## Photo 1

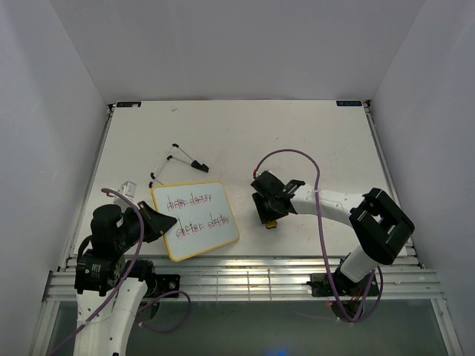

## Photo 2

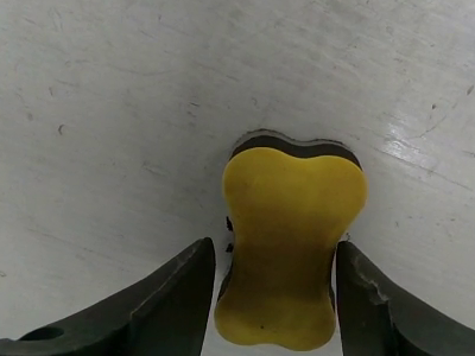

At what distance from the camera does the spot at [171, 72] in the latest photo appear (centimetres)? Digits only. 13.7
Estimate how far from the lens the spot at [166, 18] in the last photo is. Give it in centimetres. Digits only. 13.1
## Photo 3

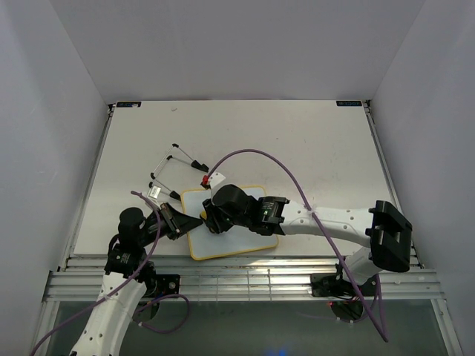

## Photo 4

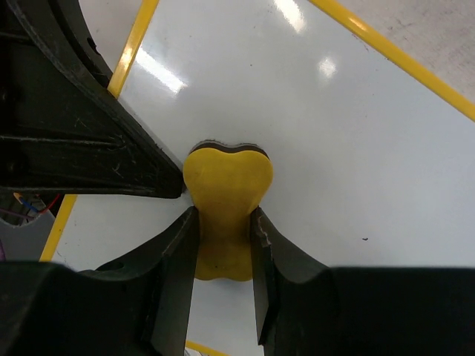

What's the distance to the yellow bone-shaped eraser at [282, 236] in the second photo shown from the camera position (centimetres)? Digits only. 13.3
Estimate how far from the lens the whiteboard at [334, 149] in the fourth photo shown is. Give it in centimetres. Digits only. 14.4
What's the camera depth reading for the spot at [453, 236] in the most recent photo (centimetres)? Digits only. 17.2
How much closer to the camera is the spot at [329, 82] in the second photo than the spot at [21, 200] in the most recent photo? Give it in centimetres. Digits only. 19.3
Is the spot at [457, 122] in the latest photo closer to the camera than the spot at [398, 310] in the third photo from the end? no
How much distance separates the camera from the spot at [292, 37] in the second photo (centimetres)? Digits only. 12.8
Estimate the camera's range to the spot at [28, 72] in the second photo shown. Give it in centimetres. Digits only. 14.3
